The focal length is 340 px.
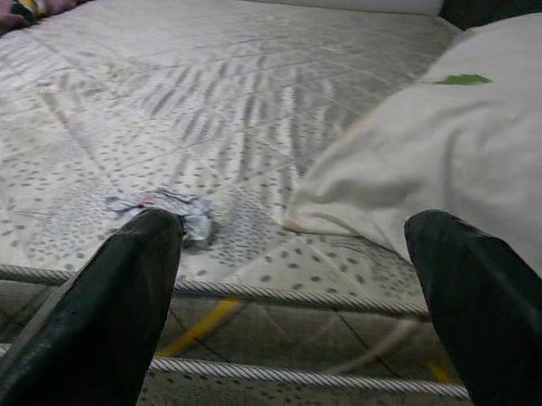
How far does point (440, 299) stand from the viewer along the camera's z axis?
0.280 ft

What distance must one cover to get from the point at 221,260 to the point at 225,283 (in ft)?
0.084

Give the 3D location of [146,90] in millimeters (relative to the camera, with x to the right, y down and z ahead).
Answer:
(-209, -183, 575)

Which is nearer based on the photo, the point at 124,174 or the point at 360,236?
the point at 360,236

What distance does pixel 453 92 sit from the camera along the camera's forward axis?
30.5 centimetres

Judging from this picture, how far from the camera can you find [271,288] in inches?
10.95

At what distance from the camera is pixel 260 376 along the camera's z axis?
0.942ft

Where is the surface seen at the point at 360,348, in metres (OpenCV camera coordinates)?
(0.071, 0.119, 0.273)

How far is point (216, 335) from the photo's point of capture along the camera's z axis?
275mm

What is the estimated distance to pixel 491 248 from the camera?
72mm

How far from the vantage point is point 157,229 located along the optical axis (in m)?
0.082

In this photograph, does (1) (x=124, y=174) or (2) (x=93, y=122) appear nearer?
(1) (x=124, y=174)

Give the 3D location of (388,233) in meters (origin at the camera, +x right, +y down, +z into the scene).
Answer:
(0.105, 0.031, 0.307)

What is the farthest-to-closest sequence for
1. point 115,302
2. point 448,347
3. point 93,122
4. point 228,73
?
point 228,73 > point 93,122 > point 448,347 > point 115,302

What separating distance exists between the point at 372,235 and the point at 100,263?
0.278 metres

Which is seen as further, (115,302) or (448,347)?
(448,347)

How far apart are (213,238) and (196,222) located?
2.1 cm

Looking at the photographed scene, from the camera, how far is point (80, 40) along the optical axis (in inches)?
30.79

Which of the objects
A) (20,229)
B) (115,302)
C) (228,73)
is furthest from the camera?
(228,73)

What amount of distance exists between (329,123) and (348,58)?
1.176 ft

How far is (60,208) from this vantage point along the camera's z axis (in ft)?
1.097

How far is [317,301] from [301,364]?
56mm

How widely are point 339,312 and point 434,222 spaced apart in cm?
19.8
